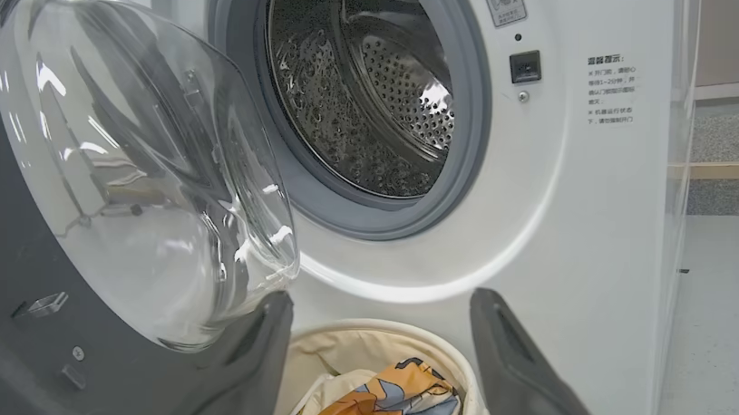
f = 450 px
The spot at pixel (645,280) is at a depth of 36cm.
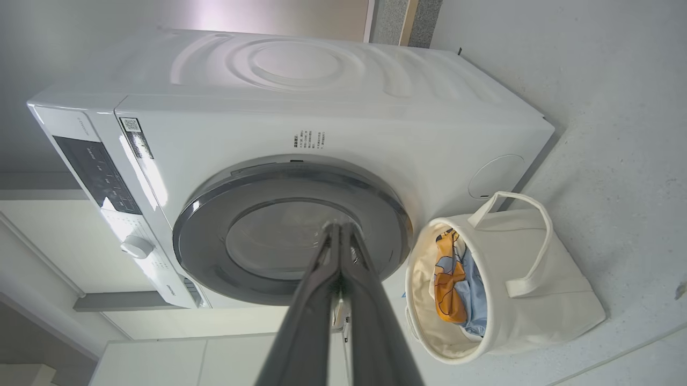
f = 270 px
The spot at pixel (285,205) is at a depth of 51cm.
